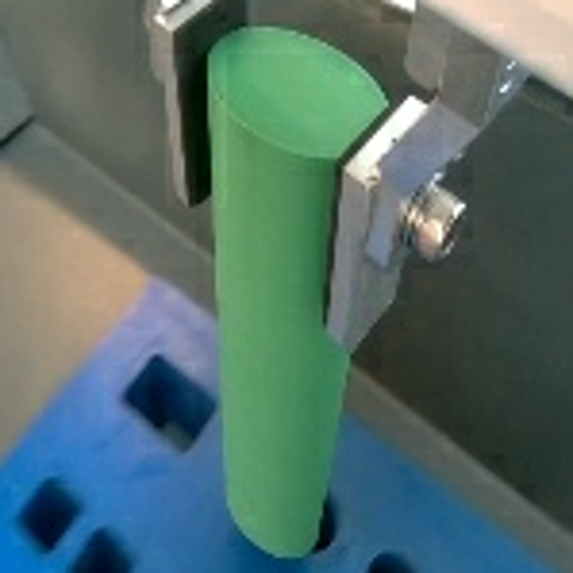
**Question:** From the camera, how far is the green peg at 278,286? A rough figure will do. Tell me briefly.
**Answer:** Roughly 15 cm from the viewpoint.

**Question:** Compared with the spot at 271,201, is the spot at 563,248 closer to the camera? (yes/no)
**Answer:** No

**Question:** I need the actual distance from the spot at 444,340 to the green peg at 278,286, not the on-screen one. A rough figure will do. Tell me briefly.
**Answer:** Straight line: 20 cm.

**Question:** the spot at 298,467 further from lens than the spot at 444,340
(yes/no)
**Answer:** No

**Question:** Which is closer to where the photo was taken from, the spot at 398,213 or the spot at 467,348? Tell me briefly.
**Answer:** Closer: the spot at 398,213

